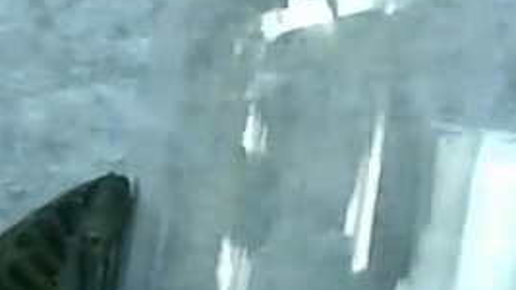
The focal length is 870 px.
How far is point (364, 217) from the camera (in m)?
0.132
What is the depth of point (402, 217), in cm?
13.2
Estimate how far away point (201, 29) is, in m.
0.130
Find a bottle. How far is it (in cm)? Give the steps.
Position in the image: (327, 39)
Endpoints: (170, 126), (424, 177)
Apparent size = √((424 − 170)² + (177 − 126)²) = 259 px
Actual size ≈ 3.9 cm
Depth = focal length × actual size / apparent size = 870 × 3.9 / 259 = 13.1 cm
